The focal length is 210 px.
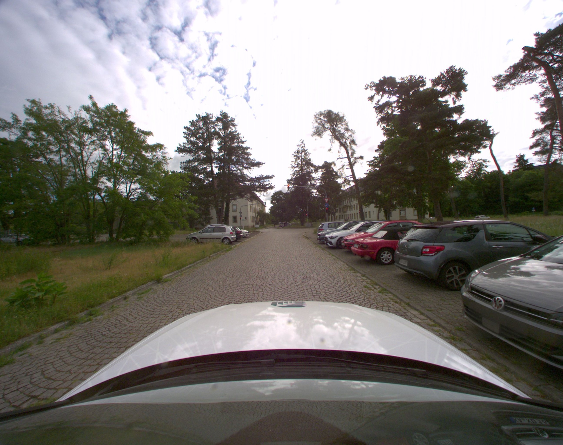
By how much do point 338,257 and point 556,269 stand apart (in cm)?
683

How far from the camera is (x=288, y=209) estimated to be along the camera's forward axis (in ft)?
234

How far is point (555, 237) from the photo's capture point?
3.05 m

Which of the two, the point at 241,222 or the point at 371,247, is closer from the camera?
the point at 371,247

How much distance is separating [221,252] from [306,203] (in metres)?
47.1

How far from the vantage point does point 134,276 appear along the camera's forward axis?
6.33 metres

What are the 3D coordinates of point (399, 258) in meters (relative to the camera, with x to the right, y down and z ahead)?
(2.96, 0.95, 5.46)

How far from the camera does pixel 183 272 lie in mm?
7393

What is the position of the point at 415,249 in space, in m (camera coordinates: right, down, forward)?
(3.05, 0.67, 4.93)

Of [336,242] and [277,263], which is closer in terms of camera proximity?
[277,263]

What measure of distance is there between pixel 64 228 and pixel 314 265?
51.2ft

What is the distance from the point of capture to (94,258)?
9.66 m

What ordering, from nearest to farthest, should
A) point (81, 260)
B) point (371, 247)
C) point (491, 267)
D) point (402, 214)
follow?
point (491, 267), point (371, 247), point (81, 260), point (402, 214)

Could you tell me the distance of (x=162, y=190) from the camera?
1401cm

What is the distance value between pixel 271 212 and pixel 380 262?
67.7 m

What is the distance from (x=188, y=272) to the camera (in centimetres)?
739

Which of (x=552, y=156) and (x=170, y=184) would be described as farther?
(x=552, y=156)

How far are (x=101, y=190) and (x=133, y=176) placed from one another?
2.12 meters

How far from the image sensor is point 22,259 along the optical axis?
723 cm

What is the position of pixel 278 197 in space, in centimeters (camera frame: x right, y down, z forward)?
(-243, -836, 7449)

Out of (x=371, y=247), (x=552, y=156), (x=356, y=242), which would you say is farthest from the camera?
(x=552, y=156)

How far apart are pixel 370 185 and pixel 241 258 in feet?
42.9

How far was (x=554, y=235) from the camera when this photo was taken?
10.1 ft
